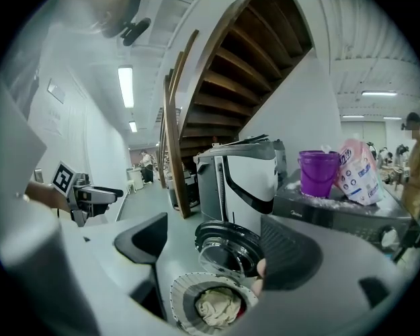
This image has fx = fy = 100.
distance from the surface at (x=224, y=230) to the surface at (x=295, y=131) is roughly 65 inches
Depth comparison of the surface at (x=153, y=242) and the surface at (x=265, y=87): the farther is the surface at (x=265, y=87).
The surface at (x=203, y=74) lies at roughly 29 inches from the camera.
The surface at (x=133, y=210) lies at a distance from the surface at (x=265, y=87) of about 136 inches.
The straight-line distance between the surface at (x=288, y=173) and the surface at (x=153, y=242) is 75 inches.
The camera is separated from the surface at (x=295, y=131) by 47 inches.
